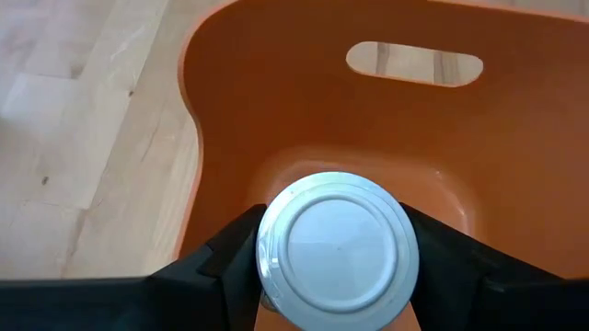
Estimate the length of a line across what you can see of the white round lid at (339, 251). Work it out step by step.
Real size ≈ 4.4 cm
Opposite edges: (256, 251), (418, 251)
Size in the image = 418 − 256 = 162 px
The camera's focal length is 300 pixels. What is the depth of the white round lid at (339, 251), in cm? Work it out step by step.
Distance = focal length × real size / size in the image = 300 × 4.4 / 162 = 8.1 cm
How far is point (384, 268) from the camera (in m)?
0.079
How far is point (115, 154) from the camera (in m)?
0.220
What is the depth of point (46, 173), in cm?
21.3
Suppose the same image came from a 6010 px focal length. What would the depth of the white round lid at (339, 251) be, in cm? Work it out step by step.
Distance = focal length × real size / size in the image = 6010 × 4.4 / 162 = 163.2 cm
